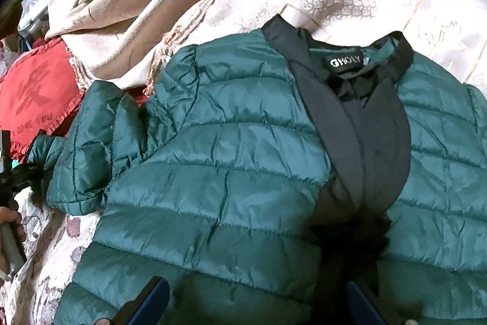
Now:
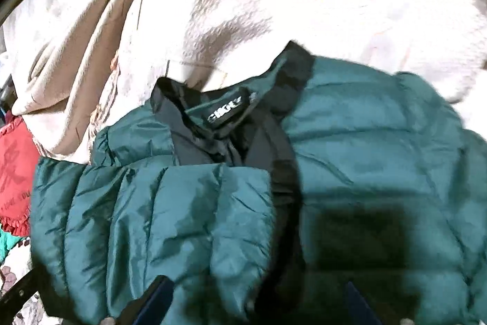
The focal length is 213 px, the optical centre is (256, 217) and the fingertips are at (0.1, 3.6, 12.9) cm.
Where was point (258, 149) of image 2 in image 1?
[379, 100]
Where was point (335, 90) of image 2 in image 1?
[430, 79]
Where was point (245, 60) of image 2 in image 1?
[349, 31]
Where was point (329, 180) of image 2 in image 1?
[428, 142]
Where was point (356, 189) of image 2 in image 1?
[446, 153]
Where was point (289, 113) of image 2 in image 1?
[397, 82]
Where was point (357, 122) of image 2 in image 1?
[445, 107]
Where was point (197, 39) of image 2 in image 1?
out of view
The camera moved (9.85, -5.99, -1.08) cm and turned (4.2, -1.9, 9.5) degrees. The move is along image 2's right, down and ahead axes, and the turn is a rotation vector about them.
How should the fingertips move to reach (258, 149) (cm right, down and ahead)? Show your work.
Same point in image 1: (379, 100)
Lens distortion: too large to triangulate
Estimated depth ≈ 16.7 cm
Right of the camera ≈ 0.2 cm
Down from the camera ≈ -5.6 cm
Offset = (right, down, depth) - fingertips = (0.2, -5.6, 16.7) - (0.1, 3.6, 12.9) = (0.1, -9.2, 3.8) cm
Between the fingers? no
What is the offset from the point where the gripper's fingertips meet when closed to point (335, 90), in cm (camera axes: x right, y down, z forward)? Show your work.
Same point in image 1: (430, 79)
Lens distortion: too large to triangulate
Estimated depth ≈ 14.9 cm
Right of the camera ≈ 6.8 cm
Down from the camera ≈ -10.9 cm
Offset = (right, down, depth) - fingertips = (6.8, -10.9, 14.9) - (0.1, 3.6, 12.9) = (6.7, -14.5, 2.0) cm
Between the fingers? no
